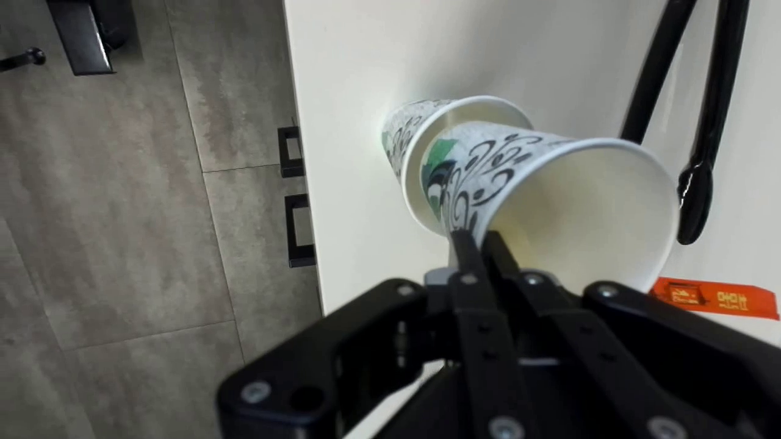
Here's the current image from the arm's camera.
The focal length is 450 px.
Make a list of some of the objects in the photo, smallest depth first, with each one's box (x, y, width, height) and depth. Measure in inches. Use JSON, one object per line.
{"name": "black utensil handle", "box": [621, 0, 75, 144], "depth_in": 13.9}
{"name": "black utensil handle", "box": [678, 0, 71, 244], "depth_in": 16.8}
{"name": "black utensil handle", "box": [284, 193, 32, 75], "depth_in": 19.0}

